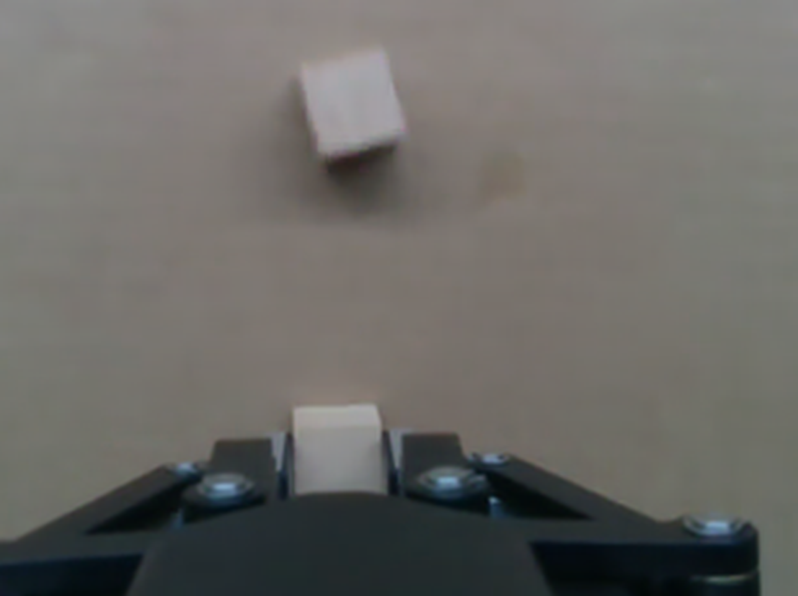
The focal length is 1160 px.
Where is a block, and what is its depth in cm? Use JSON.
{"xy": [352, 104], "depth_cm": 25.4}
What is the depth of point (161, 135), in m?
0.270
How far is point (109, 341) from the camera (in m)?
0.267
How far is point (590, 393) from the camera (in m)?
0.274
